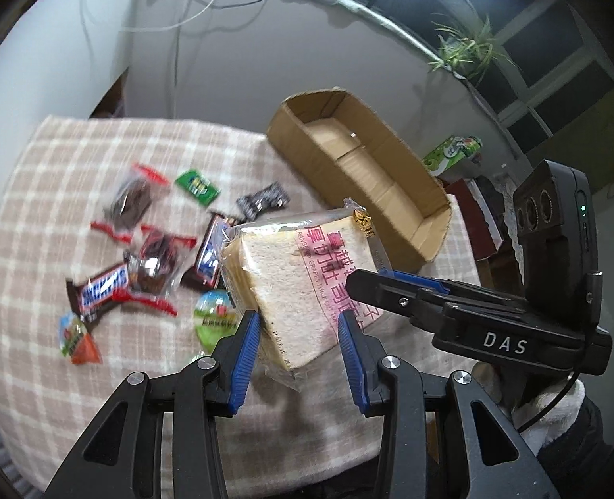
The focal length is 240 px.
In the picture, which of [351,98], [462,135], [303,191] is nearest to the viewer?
[303,191]

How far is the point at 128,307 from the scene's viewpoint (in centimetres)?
15.9

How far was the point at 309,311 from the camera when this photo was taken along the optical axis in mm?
125

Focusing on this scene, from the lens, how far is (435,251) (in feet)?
0.875

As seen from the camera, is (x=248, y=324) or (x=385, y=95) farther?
(x=385, y=95)

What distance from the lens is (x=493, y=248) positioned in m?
0.693

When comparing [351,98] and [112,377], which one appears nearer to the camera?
[112,377]

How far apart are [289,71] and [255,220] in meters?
0.526

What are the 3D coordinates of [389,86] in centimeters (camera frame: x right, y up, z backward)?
(24.8, 48.4, -57.7)

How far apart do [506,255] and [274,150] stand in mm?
1550

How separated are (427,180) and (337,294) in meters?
0.301

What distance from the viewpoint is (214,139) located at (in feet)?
0.836

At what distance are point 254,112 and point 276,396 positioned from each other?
2.376 feet

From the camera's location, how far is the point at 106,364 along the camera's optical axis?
13.1 centimetres

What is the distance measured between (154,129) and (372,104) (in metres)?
0.651

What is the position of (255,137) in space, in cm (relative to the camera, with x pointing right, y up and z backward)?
(-6.5, 14.3, -28.5)

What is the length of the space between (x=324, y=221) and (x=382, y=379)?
10.1 cm

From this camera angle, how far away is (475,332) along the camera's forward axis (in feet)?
0.261

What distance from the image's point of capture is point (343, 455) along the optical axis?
0.185m

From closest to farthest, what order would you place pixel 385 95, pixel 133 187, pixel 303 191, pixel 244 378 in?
1. pixel 244 378
2. pixel 133 187
3. pixel 303 191
4. pixel 385 95

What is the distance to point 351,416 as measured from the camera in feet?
0.682

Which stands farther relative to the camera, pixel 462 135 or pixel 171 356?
pixel 462 135

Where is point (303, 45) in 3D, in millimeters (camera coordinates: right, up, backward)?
(-6, 509, -453)
